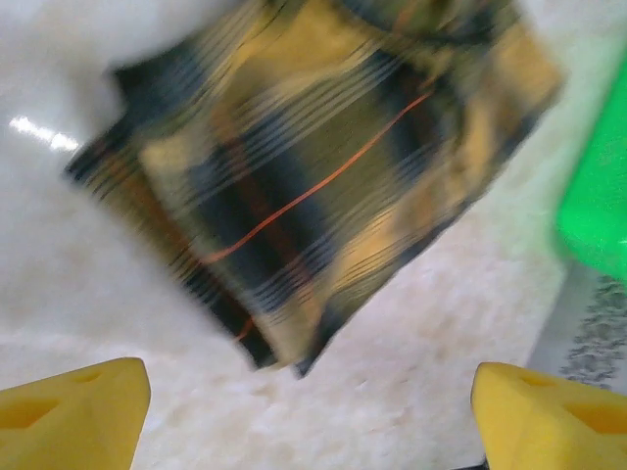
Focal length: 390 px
I need the offset from my fingertips to the plaid shirt seen at (297, 149) along my own left/right, up/down and forward/back axes.
Options: 0.2 inches to the left, 1.4 inches up, 3.6 inches forward | 0.2 inches to the left, 1.4 inches down, 3.6 inches forward
=> 0.2 inches to the left, 1.4 inches up, 3.6 inches forward
